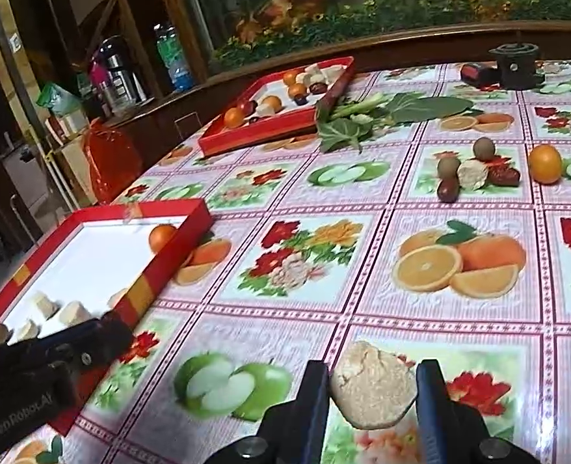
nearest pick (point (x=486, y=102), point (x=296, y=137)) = Point (x=486, y=102).
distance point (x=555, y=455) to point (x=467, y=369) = 6.6 centimeters.
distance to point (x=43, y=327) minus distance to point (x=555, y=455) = 23.2 centimeters.
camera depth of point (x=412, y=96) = 50.7 centimeters.
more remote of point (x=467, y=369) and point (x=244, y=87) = Point (x=244, y=87).
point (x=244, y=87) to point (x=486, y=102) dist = 120.8 centimeters.
